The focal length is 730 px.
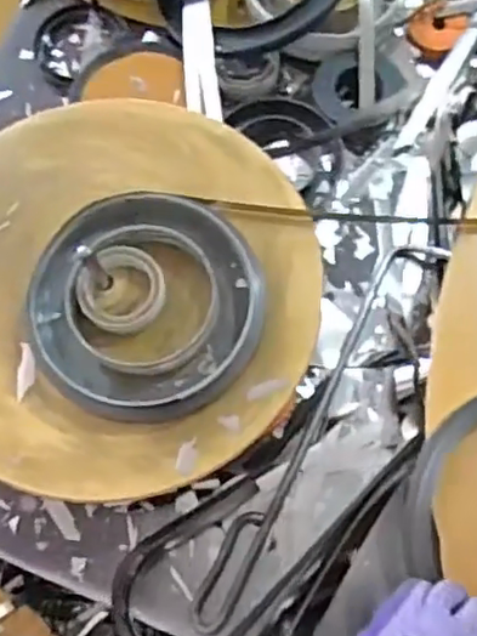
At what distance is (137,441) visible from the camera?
0.47 m

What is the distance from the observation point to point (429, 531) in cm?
44.3

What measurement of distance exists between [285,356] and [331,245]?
0.408 feet

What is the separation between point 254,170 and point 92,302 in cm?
15.3

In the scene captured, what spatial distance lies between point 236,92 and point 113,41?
4.67 inches

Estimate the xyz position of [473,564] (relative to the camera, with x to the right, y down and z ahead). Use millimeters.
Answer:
(144, 152, 440)

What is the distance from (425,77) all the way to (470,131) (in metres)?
0.06

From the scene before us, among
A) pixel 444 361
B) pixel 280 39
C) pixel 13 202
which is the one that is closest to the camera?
pixel 444 361

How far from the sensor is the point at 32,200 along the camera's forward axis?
0.53 meters

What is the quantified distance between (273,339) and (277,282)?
4.1 centimetres

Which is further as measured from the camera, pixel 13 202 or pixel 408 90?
pixel 408 90

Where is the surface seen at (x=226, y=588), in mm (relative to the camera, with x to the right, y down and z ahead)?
(-8, 183, 486)

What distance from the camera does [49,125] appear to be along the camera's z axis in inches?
20.93

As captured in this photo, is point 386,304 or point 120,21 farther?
point 120,21

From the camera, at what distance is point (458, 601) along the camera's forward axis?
0.39 metres

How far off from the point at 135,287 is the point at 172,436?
110mm

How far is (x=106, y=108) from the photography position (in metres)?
0.54

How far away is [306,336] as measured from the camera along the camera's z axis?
487mm

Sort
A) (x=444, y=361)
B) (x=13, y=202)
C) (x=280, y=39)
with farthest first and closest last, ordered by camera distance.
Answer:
(x=280, y=39)
(x=13, y=202)
(x=444, y=361)

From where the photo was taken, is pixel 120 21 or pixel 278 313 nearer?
pixel 278 313

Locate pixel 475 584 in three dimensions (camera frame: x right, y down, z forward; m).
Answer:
(0.145, 0.163, 0.438)

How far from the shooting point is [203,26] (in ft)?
1.99

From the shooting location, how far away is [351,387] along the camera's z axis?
20.94 inches
